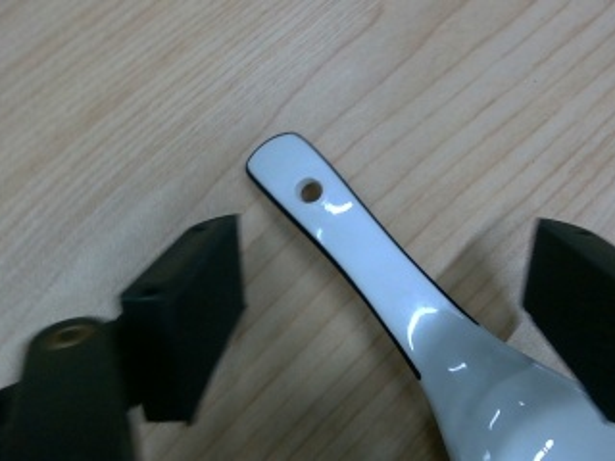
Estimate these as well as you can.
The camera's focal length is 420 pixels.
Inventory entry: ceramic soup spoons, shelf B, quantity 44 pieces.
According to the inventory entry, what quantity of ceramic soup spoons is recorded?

44 pieces.

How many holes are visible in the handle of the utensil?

One hole.

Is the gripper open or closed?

It is open.

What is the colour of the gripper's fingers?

The gripper's fingers are black.

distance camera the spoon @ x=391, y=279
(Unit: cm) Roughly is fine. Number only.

9

